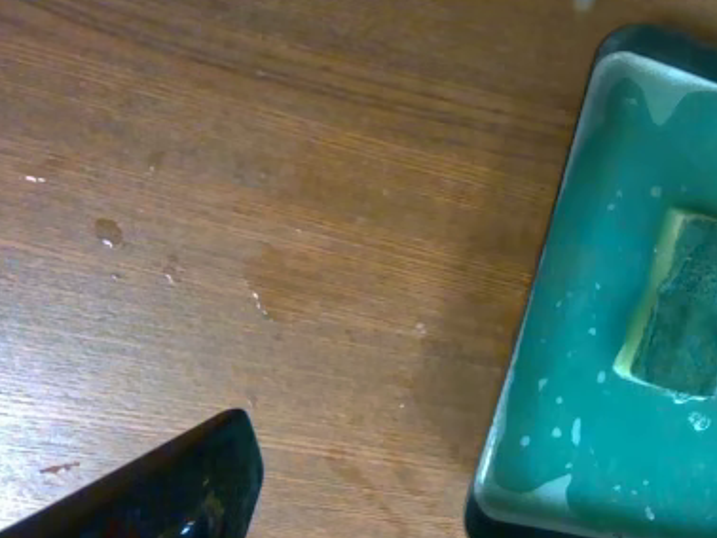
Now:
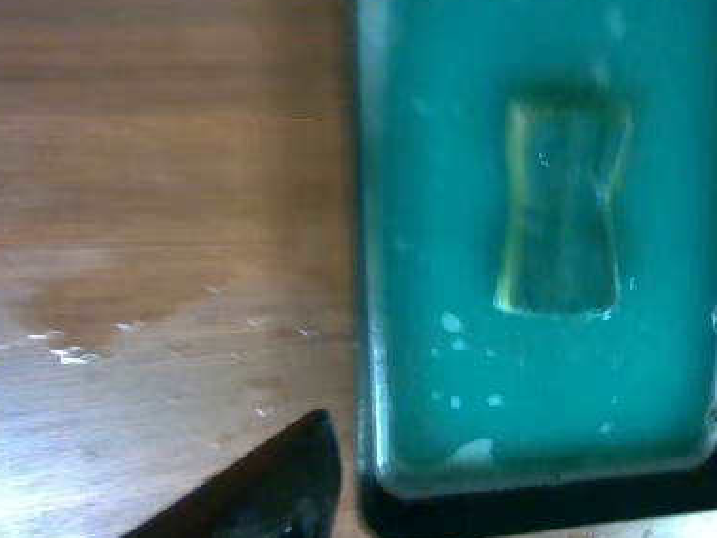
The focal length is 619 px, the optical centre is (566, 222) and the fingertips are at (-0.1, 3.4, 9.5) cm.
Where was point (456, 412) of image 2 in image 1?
[551, 452]
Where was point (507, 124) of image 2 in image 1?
[665, 221]
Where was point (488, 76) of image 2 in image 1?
[660, 180]
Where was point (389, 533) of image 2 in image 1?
out of view
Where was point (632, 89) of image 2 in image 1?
out of view
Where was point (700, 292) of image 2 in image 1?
out of view
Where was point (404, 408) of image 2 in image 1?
[510, 436]
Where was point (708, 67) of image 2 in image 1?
out of view
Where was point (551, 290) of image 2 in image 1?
[667, 367]
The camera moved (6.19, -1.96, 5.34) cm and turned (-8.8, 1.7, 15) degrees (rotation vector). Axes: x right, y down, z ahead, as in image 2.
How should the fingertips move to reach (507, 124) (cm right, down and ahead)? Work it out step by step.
Same point in image 1: (665, 221)
Lens distortion: small
Without the rotation = (665, 221) rotated by (8.8, -1.7, -15) degrees = (632, 103)
Parallax in x = 632 − 507 = 125 px
Pixels from centre = 632 − 566 = 66 px
Depth = (focal length × move right − pixels from centre × move ahead) ÷ parallax = (619 × 6.19 − 66 × 5.34) ÷ 125 = (3831.61 − 352.44) ÷ 125 = 3479.17 ÷ 125 = 27.8 cm
Right of the camera = (x − centre x) × depth ÷ focal length = (507 − 566) × 27.8 ÷ 619 = -2.6 cm
Down from the camera = (y − centre y) × depth ÷ focal length = (124 − 222) × 27.8 ÷ 619 = -4.4 cm
From the fingertips = (right, down, depth) − fingertips = (-2.6, -4.4, 27.8) − (-0.1, 3.4, 9.5) = (-2.5, -7.8, 18.3) cm
Is that point where the fingertips would close? no
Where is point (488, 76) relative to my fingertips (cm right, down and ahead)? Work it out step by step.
Same point in image 1: (660, 180)
Lens distortion: small
Without the rotation = (660, 180) rotated by (8.8, -1.7, -15) degrees = (617, 63)
Parallax in x = 617 − 488 = 129 px
Pixels from centre = 617 − 566 = 51 px
Depth = (focal length × move right − pixels from centre × move ahead) ÷ parallax = (619 × 6.19 − 51 × 5.34) ÷ 129 = (3831.61 − 272.34) ÷ 129 = 3559.27 ÷ 129 = 27.6 cm
Right of the camera = (x − centre x) × depth ÷ focal length = (488 − 566) × 27.6 ÷ 619 = -3.5 cm
Down from the camera = (y − centre y) × depth ÷ focal length = (76 − 222) × 27.6 ÷ 619 = -6.5 cm
From the fingertips = (right, down, depth) − fingertips = (-3.5, -6.5, 27.6) − (-0.1, 3.4, 9.5) = (-3.4, -9.9, 18.1) cm
Is that point where the fingertips would close? no
